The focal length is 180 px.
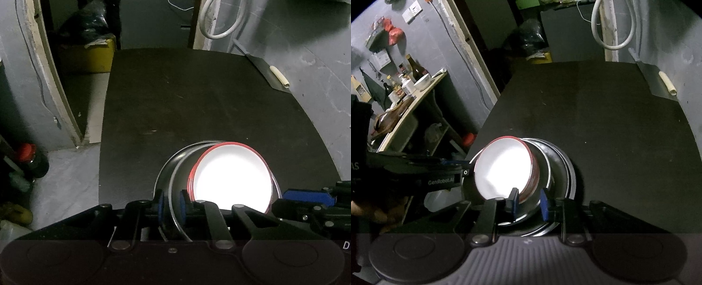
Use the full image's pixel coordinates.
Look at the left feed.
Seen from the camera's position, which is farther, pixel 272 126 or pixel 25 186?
pixel 25 186

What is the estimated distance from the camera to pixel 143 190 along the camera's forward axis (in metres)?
0.217

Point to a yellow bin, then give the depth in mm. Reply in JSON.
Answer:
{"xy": [95, 55], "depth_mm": 1350}

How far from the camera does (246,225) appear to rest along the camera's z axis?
0.234ft

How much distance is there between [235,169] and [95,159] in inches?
41.41

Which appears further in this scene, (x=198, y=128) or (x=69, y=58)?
(x=69, y=58)

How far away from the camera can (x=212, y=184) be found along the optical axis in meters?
0.154

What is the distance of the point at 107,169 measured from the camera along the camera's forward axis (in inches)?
8.94

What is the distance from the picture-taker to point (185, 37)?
99.5cm

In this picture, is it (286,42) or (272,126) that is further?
(286,42)

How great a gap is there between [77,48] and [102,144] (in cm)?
150.1

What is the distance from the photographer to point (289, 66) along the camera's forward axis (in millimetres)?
405

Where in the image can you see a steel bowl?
(168, 175)

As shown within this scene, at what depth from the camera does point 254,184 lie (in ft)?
0.509

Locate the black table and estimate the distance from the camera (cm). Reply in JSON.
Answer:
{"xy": [194, 95], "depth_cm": 33.8}

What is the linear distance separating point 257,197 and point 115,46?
1.660 m

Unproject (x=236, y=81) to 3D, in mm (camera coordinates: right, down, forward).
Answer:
(148, -151, 396)

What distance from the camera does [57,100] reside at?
751mm

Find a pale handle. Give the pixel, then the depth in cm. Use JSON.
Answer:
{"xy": [279, 77], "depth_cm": 43.6}

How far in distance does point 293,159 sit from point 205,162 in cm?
23.0

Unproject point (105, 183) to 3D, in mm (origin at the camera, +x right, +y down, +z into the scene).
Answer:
(-93, 54, 215)
